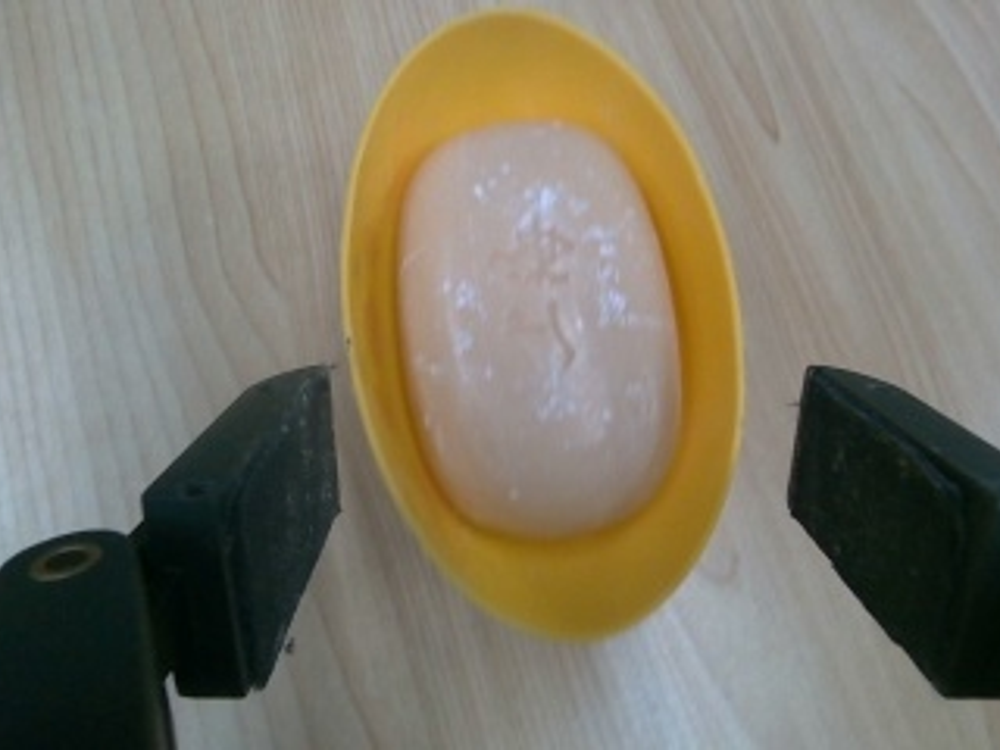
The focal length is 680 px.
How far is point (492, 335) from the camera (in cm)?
13.3
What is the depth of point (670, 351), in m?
0.136
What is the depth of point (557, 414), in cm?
13.1
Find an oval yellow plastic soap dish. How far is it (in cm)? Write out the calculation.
Position in the image: (510, 67)
Edge pixels: (352, 356), (734, 292)
Apparent size = sqrt((734 - 352)**2 + (356 - 292)**2) = 387 px
Actual size ~ 7.8 cm
Distance from the camera = focal length * actual size / apparent size = 680 * 7.8 / 387 = 13.7 cm
